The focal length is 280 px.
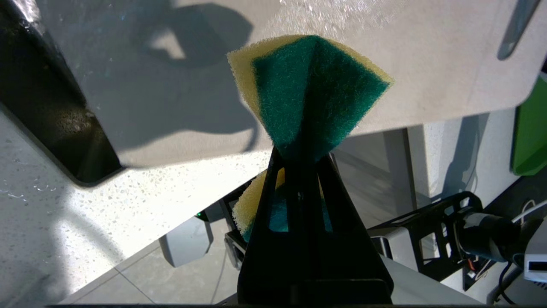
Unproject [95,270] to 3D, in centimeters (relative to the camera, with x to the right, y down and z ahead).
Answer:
(-21.1, 13.3, 32.7)

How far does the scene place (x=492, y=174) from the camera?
2.255 ft

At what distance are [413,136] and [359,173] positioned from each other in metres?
0.32

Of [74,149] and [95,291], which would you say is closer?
[74,149]

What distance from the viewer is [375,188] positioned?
0.83m

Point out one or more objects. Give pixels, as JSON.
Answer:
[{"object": "sponge", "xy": [307, 89]}]

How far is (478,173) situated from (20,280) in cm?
84.5

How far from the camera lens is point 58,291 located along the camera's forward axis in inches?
12.44

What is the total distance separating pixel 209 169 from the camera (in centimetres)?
34.7

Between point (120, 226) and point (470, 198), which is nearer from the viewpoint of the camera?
point (120, 226)

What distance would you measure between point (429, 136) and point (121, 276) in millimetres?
1371

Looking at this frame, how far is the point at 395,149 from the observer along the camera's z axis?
65.0 cm

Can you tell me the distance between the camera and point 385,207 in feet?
2.74

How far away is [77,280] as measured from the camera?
32.1 cm

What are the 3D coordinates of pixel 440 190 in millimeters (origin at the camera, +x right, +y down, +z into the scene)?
(368, 71, 612)

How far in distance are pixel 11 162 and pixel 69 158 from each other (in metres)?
0.05

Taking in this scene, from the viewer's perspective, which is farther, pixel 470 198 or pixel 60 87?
pixel 470 198

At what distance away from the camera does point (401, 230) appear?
1.740 ft
